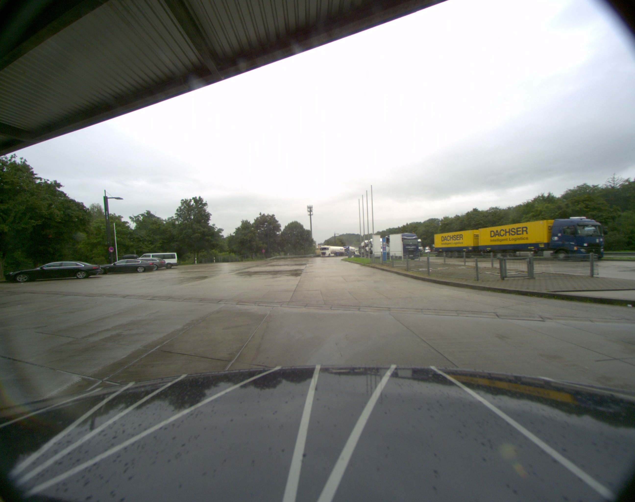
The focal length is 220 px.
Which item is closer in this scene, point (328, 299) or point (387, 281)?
point (328, 299)

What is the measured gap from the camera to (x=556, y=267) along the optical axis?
1022 cm

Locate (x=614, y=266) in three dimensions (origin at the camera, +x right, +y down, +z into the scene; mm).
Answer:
(20278, 861, 15272)

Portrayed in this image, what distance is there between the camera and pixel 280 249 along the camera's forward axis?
61360 millimetres

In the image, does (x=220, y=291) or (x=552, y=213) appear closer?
(x=220, y=291)

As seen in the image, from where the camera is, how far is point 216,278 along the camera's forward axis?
1499 cm

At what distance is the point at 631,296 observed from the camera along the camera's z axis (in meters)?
6.13

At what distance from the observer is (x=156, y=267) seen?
82.6 feet

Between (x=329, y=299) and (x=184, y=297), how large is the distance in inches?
226

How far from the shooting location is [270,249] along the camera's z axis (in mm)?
65325

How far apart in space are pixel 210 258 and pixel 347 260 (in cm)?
4020

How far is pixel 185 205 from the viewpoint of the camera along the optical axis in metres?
43.2

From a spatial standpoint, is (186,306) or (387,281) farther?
(387,281)

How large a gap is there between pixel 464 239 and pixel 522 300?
29254mm

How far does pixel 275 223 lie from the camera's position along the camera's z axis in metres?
59.3

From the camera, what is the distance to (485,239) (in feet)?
93.6

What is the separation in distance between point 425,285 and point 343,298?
15.2 ft

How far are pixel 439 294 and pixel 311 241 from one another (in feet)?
192

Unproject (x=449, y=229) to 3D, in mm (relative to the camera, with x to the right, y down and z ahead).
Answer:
(34725, -6373, 59019)

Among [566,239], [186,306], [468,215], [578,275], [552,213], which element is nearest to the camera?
[186,306]

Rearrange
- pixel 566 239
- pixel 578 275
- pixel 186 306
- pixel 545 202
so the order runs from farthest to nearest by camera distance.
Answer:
pixel 545 202, pixel 566 239, pixel 578 275, pixel 186 306

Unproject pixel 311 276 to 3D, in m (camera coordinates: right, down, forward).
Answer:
(-0.50, 1.54, 15.24)

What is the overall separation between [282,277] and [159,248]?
35954 millimetres
